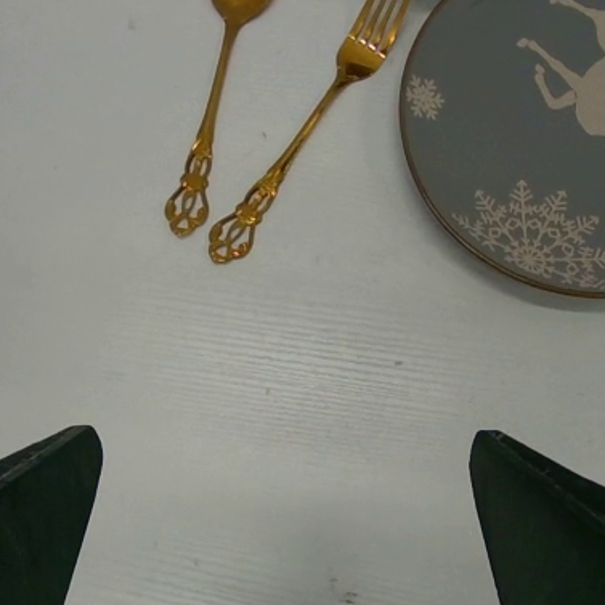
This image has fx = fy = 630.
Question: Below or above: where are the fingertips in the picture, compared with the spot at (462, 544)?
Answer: above

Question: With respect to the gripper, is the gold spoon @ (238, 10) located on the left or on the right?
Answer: left

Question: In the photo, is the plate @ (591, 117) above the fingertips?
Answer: yes

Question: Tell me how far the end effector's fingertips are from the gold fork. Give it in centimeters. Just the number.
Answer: 30.8

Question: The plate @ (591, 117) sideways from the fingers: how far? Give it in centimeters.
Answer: 16.9 to the right

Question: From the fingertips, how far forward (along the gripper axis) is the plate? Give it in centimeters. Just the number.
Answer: 26.2

